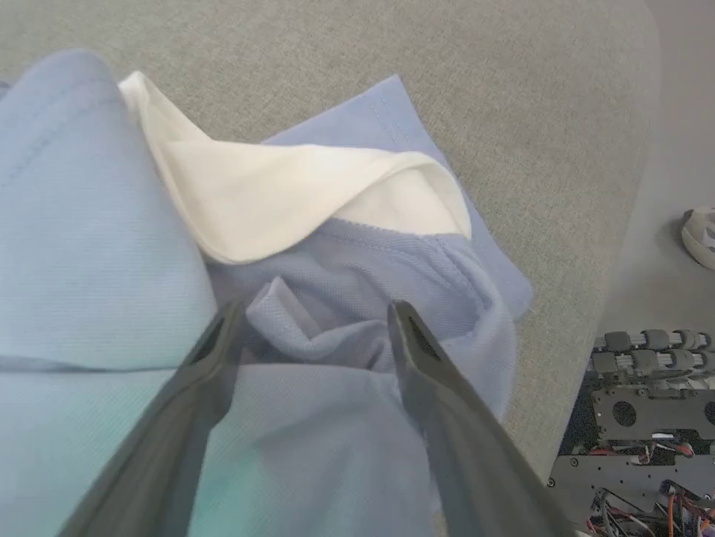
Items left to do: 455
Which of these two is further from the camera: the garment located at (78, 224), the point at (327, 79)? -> the point at (327, 79)
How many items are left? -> There are 455 items left to do.
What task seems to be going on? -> Folding or handling laundry
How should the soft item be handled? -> Pinch an edge gently, then smooth it flat
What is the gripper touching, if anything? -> Light blue fabric, it seems
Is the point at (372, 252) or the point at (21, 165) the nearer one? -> the point at (21, 165)
